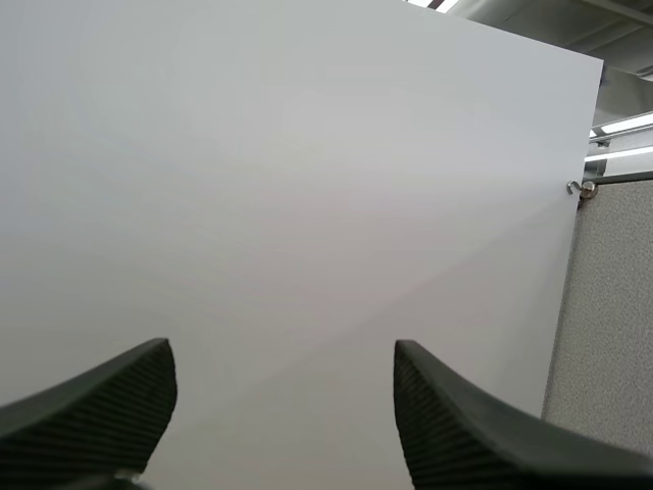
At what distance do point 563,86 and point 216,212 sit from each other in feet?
1.44

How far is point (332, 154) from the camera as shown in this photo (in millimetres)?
403

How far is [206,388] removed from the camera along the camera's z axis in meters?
0.40

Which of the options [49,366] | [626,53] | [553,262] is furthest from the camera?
[626,53]

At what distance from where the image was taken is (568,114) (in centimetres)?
48.6

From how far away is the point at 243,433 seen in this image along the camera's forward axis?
41.1cm

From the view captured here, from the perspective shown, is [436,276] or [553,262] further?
[553,262]

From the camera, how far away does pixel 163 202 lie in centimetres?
36.1

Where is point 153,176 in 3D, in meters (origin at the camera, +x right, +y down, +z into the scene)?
(-0.159, -0.066, 0.355)

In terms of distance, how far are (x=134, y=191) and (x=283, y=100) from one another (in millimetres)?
162

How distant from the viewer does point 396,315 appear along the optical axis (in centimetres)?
44.7

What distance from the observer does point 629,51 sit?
229.8cm

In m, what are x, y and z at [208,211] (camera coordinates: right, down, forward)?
(-0.114, -0.035, 0.374)

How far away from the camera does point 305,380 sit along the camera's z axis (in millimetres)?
424

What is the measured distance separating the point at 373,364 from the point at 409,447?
1.175 feet

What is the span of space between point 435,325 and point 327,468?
20.2cm

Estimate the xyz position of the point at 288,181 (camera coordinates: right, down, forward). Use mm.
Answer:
(-41, -67, 393)

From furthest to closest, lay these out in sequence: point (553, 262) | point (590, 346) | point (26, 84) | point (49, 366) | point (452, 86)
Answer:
point (553, 262) → point (590, 346) → point (452, 86) → point (49, 366) → point (26, 84)

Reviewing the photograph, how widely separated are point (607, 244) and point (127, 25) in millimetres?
551

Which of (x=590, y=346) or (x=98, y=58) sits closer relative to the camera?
(x=98, y=58)

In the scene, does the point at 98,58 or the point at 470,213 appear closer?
the point at 98,58

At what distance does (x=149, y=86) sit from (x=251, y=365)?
0.924ft

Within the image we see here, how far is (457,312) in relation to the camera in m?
0.47
